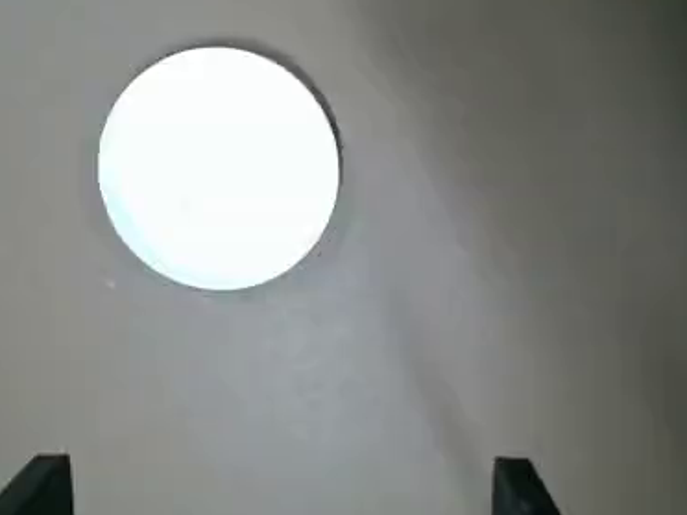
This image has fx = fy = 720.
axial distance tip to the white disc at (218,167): 41 cm
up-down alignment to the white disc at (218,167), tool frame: 5 cm up
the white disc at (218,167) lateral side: left
